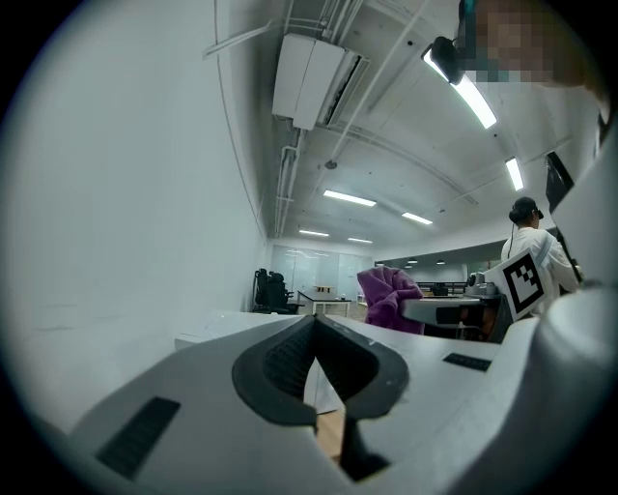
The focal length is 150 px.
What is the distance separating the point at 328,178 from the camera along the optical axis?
359.7cm

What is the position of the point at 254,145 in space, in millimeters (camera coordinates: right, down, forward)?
(-798, -1383, 1724)

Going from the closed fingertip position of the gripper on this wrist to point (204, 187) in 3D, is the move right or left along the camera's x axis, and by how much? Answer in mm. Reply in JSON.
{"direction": "left", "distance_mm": 674}

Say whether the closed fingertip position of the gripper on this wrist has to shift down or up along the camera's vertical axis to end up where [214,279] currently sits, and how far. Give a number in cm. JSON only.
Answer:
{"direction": "down", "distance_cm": 25.8}

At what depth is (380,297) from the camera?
0.187 m

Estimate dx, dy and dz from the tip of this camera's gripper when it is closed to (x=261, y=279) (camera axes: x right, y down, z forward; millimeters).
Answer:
(-1385, 912, 3680)

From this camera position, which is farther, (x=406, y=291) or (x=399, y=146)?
(x=399, y=146)

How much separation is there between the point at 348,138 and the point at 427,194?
2.934 m

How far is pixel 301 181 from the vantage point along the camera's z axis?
12.691 ft

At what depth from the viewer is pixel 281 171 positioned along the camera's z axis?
2270mm

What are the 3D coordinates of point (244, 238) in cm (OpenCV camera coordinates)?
(-102.4, -9.6, 211.0)

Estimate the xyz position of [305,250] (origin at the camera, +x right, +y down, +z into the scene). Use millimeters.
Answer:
(-237, 248, 5686)

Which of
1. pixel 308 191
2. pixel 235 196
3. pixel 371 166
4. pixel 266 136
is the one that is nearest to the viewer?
pixel 235 196

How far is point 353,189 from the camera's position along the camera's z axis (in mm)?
3920

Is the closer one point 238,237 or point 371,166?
point 238,237

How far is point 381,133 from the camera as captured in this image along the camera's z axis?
1967 mm

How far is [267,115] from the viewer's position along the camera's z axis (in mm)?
1629

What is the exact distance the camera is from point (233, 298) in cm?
174.4

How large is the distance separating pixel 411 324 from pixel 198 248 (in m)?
1.080

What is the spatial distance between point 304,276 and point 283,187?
3678 mm

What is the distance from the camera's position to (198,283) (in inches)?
32.50

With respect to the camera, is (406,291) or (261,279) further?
(261,279)

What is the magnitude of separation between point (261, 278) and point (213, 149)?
3.513 meters

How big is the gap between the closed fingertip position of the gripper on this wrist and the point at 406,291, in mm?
133

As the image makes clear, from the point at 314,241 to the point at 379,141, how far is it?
4217 millimetres

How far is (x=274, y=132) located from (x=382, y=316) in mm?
2862

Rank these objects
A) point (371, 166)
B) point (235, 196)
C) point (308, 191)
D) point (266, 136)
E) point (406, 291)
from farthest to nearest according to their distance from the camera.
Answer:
point (308, 191), point (371, 166), point (266, 136), point (235, 196), point (406, 291)
